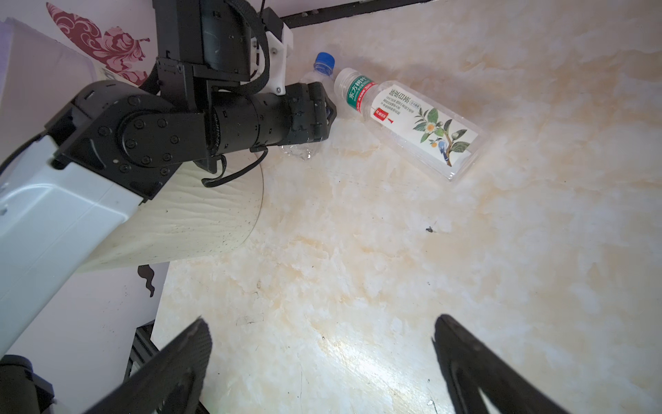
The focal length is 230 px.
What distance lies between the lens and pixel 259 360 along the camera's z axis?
15.21 inches

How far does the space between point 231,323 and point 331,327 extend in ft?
0.688

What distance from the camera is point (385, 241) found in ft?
1.019

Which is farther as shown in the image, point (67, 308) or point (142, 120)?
point (67, 308)

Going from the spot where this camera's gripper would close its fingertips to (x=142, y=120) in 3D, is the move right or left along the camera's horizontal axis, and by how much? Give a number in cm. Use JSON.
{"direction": "left", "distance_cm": 12.3}

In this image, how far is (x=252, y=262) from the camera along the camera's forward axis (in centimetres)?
42.5

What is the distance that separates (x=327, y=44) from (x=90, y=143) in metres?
0.374

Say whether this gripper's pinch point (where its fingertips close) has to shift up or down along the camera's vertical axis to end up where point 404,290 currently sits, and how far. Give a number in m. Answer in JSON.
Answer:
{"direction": "down", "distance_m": 0.059}

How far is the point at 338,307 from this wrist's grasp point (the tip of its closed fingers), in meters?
0.257

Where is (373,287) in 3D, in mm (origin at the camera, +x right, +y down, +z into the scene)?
(70, 113, 310)

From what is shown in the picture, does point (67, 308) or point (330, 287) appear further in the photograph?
point (67, 308)

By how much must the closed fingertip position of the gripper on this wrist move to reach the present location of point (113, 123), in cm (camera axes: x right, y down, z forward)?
(-13.6, -9.6, 5.9)

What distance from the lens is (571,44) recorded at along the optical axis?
0.243 meters

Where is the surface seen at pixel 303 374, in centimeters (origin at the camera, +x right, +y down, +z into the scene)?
(-2.6, 24.6, 34.3)

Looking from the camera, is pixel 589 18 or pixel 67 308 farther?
pixel 67 308

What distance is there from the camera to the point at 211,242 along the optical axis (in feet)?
1.229

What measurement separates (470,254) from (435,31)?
0.277 metres

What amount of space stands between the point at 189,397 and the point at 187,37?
21.2 cm

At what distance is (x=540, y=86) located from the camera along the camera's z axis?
0.823 feet

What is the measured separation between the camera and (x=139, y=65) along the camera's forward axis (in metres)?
0.495

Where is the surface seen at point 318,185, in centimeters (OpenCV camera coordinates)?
(-0.5, -1.7, 37.6)

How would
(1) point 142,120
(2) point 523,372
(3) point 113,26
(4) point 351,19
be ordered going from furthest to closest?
(3) point 113,26 → (4) point 351,19 → (2) point 523,372 → (1) point 142,120

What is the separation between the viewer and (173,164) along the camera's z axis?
18.8 cm

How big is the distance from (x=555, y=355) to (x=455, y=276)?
0.321 ft

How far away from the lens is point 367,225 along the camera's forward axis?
32.6 cm

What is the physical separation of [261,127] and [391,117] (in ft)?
0.483

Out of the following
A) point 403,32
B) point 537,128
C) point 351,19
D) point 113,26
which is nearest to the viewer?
point 537,128
